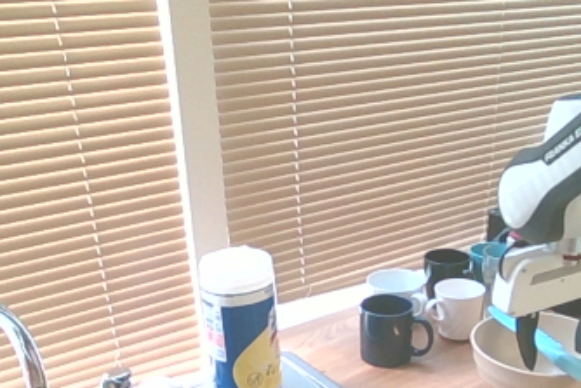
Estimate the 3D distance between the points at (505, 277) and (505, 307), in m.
0.036
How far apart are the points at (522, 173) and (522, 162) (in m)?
0.010
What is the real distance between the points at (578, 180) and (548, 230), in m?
0.080
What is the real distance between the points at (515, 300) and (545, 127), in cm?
20.1
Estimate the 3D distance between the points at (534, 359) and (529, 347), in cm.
2.4
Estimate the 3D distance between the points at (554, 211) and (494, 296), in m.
0.204
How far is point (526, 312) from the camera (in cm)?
84.2
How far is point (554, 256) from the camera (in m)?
0.820
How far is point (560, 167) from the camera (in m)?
0.624
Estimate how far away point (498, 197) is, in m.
0.715
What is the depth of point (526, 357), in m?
0.895
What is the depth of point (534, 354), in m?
0.888
